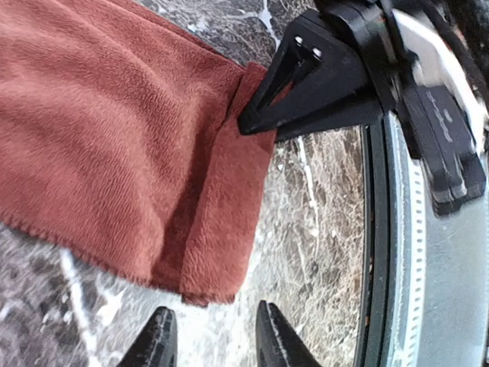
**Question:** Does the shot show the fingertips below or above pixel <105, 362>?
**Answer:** above

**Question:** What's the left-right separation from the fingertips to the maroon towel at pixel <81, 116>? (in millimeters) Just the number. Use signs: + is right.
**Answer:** -66

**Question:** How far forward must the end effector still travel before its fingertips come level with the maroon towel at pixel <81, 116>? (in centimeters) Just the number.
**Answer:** 7.6

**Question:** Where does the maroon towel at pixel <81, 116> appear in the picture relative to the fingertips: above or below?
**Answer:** above

